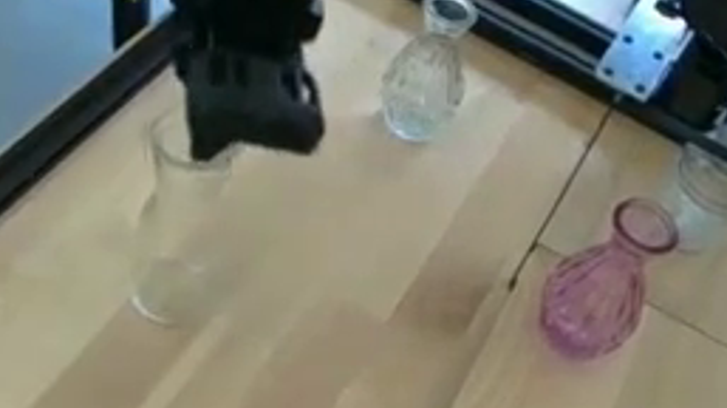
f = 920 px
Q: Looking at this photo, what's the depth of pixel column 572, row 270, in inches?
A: It's roughly 20.8 in from the lens.
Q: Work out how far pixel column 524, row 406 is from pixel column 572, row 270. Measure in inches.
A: Roughly 3.3 in in a straight line.
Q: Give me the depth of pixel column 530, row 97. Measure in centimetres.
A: Pixel column 530, row 97 sits about 77.2 cm away.
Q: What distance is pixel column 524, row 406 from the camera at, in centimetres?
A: It's 52.3 cm away.
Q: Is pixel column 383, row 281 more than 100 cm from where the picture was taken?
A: no
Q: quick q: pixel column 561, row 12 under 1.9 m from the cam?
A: yes
